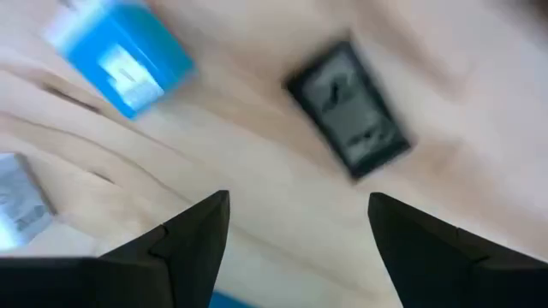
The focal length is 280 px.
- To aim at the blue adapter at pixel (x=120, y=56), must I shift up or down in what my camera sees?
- Up.
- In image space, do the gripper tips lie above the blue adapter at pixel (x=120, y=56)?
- No.
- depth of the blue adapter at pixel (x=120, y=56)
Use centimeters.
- 9.6 centimeters.
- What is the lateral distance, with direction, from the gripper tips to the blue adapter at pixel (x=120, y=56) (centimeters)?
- Left: 6.4 centimeters.
